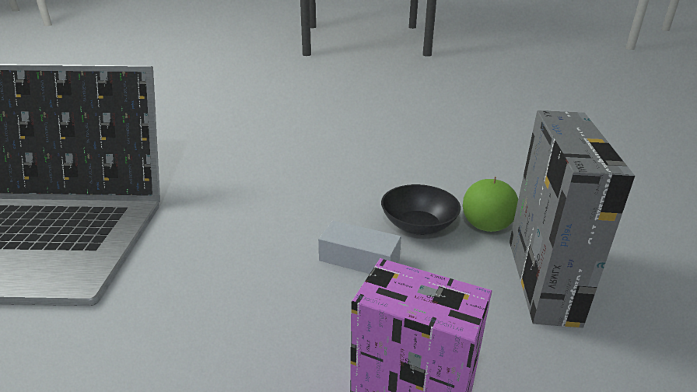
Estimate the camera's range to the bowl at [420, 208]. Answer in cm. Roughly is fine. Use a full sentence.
Relative to the camera, the bowl at [420, 208] sits at a depth of 81 cm.
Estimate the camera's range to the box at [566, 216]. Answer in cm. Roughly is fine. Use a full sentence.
Relative to the camera, the box at [566, 216] sits at a depth of 52 cm.
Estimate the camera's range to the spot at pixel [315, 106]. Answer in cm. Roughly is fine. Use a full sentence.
Relative to the camera, the spot at pixel [315, 106] sits at a depth of 121 cm.
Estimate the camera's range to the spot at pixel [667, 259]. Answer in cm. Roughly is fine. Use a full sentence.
Relative to the camera, the spot at pixel [667, 259] sits at a depth of 71 cm.
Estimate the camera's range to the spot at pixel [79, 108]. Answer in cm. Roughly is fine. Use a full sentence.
Relative to the camera, the spot at pixel [79, 108] sits at a depth of 79 cm.
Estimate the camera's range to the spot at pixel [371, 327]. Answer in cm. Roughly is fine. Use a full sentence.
Relative to the camera, the spot at pixel [371, 327] sits at a depth of 41 cm.
